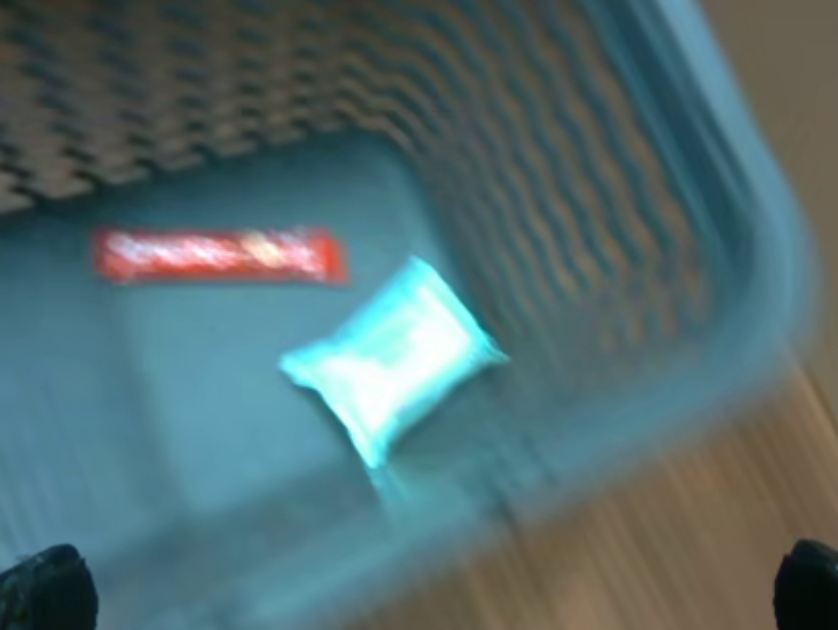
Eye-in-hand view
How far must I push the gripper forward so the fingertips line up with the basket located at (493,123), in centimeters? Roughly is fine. Approximately 36 centimeters.
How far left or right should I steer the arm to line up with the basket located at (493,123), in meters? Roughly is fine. It's 0.03 meters right.
